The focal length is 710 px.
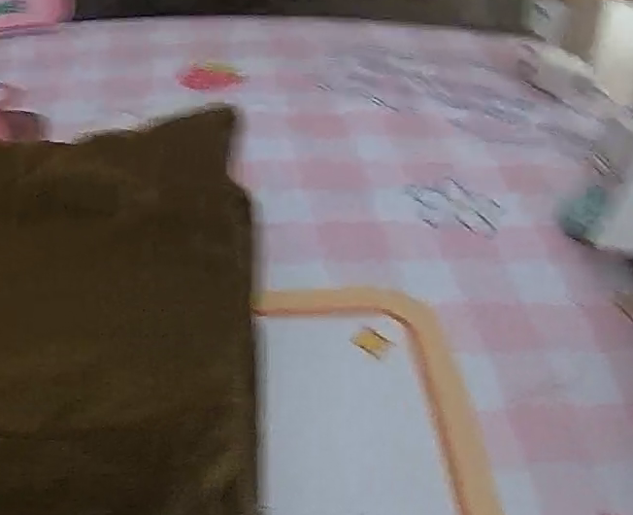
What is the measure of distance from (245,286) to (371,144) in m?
0.16

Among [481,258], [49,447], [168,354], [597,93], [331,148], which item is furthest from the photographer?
[597,93]

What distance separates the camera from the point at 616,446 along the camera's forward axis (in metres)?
0.24

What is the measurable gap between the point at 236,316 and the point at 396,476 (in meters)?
0.07

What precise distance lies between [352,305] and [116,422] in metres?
0.11

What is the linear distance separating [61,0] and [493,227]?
0.35 meters

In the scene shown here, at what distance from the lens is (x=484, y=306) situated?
0.29 metres

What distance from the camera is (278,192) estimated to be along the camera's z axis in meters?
0.34

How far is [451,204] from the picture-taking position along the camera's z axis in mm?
342

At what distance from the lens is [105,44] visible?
469mm

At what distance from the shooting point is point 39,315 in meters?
0.24

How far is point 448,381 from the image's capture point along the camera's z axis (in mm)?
255

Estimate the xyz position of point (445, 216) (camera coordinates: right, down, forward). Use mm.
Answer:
(60, -20, 335)

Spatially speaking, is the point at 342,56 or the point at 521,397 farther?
the point at 342,56

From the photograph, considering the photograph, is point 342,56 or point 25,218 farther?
point 342,56

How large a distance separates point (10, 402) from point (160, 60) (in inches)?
11.53

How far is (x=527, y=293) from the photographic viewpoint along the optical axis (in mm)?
299

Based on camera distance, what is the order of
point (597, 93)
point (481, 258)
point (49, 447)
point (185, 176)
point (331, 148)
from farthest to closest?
point (597, 93) > point (331, 148) > point (481, 258) > point (185, 176) > point (49, 447)

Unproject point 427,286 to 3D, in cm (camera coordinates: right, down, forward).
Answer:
(4.6, 1.1, 29.5)

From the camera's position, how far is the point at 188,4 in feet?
1.81

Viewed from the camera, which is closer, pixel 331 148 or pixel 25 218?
pixel 25 218

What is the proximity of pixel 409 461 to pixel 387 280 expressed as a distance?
88mm

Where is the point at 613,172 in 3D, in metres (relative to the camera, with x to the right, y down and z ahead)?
(0.169, -0.053, 0.386)
